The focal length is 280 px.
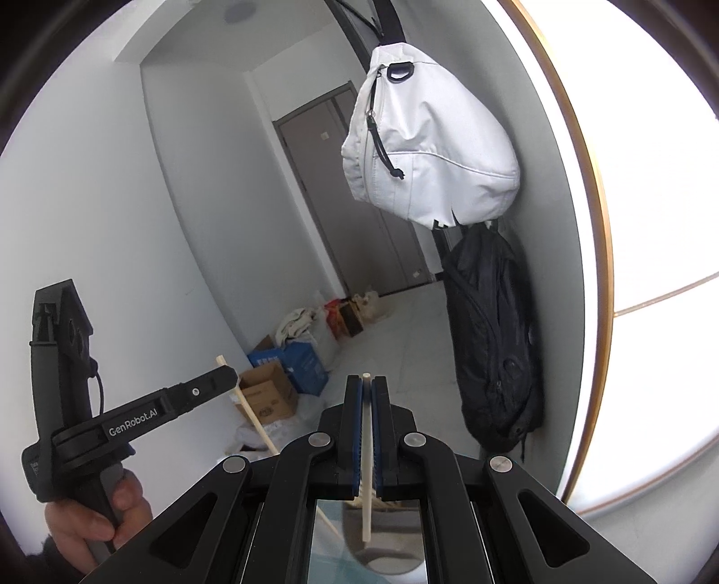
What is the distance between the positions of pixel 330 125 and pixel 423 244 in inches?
54.28

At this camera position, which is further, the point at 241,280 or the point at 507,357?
the point at 241,280

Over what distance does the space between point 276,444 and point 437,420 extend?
2.245 ft

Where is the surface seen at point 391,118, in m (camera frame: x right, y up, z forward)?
(0.026, 0.205, 0.239)

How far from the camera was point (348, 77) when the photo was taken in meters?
1.769

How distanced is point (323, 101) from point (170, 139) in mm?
1433

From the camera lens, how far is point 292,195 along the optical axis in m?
2.328

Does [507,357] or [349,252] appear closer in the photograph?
[507,357]

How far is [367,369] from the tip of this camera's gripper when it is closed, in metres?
1.479

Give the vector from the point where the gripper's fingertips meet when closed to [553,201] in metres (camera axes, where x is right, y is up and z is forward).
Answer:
(0.170, 0.138, 0.068)

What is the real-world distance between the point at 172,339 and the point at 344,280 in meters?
1.869

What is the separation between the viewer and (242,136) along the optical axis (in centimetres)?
175.9

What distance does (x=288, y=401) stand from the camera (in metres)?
1.199

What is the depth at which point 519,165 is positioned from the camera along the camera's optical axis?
24.6cm

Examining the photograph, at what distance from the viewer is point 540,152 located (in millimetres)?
178

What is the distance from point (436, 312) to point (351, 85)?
6.784 ft

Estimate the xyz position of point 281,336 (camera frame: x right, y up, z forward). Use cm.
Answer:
(-49.0, -13.5, 154.7)

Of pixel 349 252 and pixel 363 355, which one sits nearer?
pixel 363 355

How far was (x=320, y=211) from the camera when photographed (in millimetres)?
2432

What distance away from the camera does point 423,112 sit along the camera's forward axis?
229mm

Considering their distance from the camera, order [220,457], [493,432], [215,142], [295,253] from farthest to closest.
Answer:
[295,253] → [215,142] → [220,457] → [493,432]

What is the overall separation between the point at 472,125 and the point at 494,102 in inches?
2.07

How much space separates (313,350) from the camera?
5.094 ft

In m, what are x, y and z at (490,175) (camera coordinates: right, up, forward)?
(0.134, 0.149, 0.253)

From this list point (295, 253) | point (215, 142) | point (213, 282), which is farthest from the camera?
point (295, 253)

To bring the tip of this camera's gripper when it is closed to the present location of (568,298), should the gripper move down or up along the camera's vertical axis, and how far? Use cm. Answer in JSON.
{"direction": "up", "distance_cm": 5.1}

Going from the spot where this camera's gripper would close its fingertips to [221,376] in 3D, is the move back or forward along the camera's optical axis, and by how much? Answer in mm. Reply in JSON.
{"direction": "forward", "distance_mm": 48}
